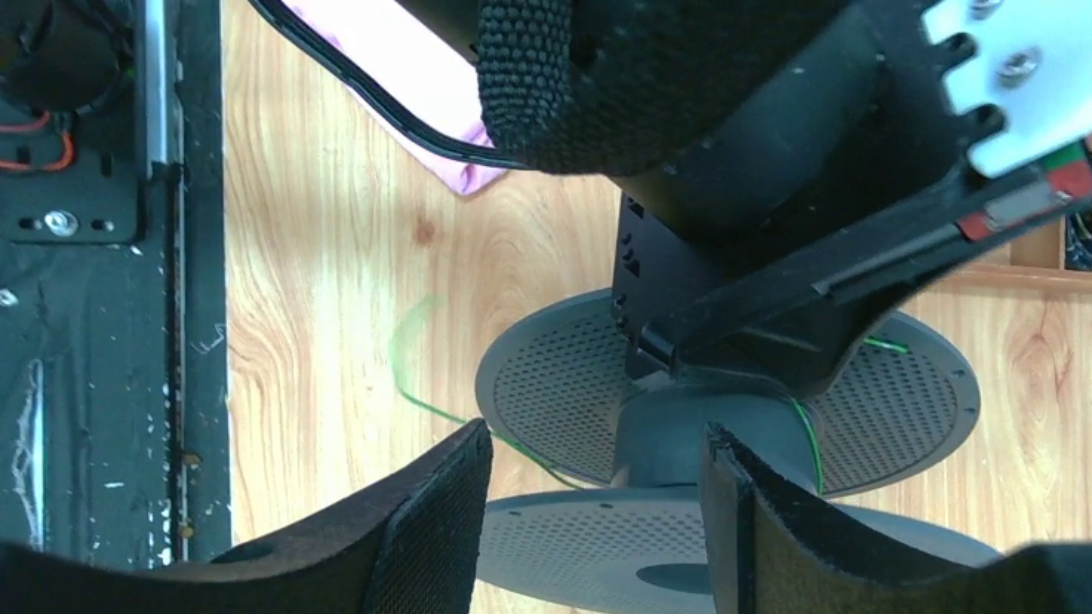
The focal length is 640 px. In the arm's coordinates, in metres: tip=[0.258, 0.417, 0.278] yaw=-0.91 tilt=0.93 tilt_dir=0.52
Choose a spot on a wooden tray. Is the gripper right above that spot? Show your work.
Wooden tray: pixel (1023, 266)
Where the gripper would land: (558, 415)
Offset right in the image ≈ 0.312 m
Offset up in the image ≈ 0.090 m
Image right, in the arm's axes = (cos(yaw), sin(yaw)) = (cos(-0.91), sin(-0.91)) = (0.614, -0.790)
Image up, in the arm's axes = (-sin(yaw), cos(yaw)) = (0.790, 0.614)
Move = offset right × image right + offset up × image up = 0.312 × (0.614, -0.790) + 0.090 × (0.790, 0.614) = (0.263, -0.191) m
Goal = tip + move = (0.258, 0.417) + (0.263, -0.191) = (0.521, 0.226) m
Length of the move = √(0.263² + (-0.191)²) = 0.325 m
Lined up (within 0.02 m)? 0.325 ≥ 0.02, so no
